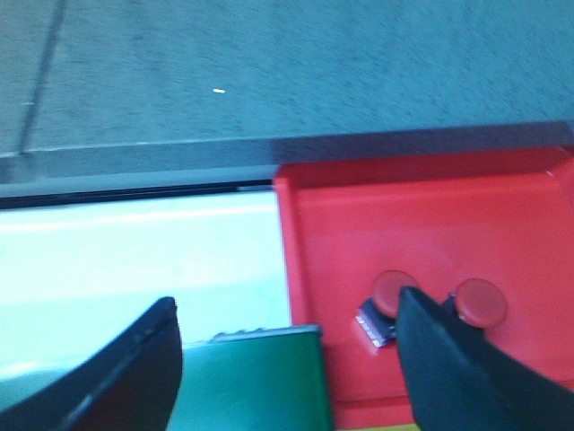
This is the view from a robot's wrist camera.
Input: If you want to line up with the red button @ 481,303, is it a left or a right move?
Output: Right
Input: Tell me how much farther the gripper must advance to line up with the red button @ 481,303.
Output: Roughly 185 mm
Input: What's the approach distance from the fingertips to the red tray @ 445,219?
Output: Roughly 324 mm
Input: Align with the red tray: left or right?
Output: Right
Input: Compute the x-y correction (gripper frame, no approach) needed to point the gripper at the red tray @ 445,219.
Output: 160 mm right; 102 mm down
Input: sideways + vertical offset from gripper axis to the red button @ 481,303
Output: 141 mm right; 111 mm down
